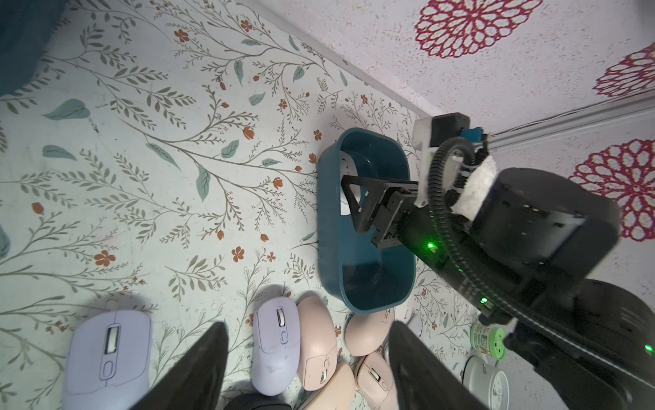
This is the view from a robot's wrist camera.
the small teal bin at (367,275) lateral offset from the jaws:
right: 9.5 cm
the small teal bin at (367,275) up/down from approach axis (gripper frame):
down: 19.1 cm
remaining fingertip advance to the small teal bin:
23.3 cm
